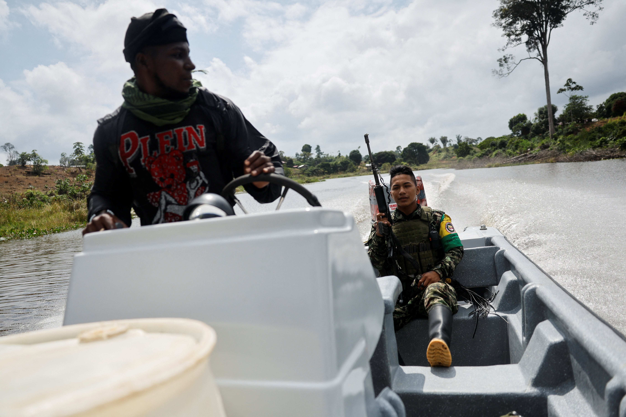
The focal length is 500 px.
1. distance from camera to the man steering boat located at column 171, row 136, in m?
1.874 metres
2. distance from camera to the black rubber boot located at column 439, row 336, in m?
2.324 metres
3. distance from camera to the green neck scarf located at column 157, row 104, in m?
1.826 metres
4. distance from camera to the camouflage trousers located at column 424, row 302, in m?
2.710 metres
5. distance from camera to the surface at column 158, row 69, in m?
1.847 metres
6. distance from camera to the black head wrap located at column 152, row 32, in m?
1.800 metres
